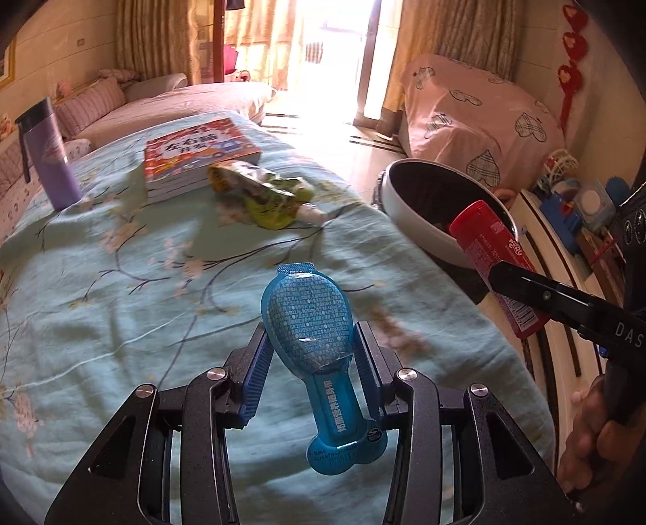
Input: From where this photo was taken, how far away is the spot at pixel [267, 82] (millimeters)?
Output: 2768 mm
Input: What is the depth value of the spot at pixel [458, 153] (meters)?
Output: 0.926 m
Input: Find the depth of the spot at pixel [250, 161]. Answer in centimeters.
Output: 30.3 cm
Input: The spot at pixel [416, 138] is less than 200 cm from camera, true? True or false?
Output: true
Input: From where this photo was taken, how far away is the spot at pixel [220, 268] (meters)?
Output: 0.209 m
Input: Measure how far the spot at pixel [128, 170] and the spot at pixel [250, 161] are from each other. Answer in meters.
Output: 0.233 m
